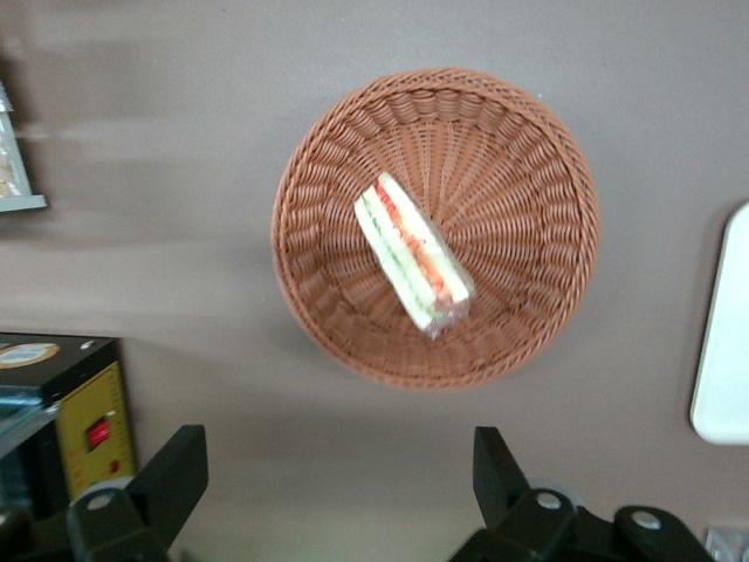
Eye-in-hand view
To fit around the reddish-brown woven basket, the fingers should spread 28.9 centimetres.
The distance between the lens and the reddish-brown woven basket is 43.5 centimetres.
